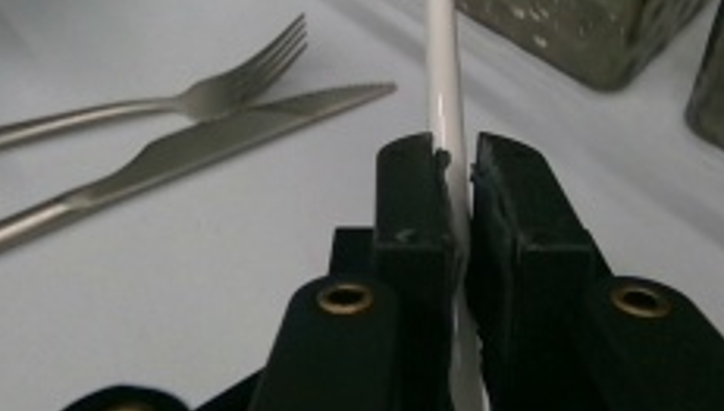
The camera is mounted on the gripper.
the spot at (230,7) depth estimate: 0.300m
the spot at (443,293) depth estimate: 0.074m
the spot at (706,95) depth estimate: 0.211m
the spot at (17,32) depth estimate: 0.317m
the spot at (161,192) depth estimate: 0.253m
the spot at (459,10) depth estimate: 0.270m
